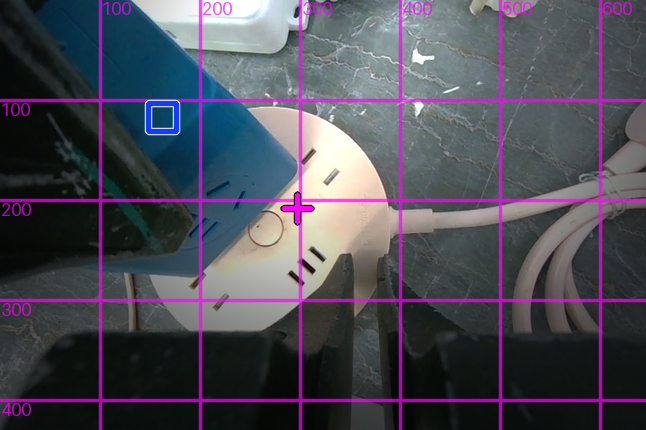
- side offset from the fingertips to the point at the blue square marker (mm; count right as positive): -46
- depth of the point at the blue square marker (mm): 88
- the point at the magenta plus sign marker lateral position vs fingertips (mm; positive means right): -28
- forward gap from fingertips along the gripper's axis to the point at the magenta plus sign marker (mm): 20
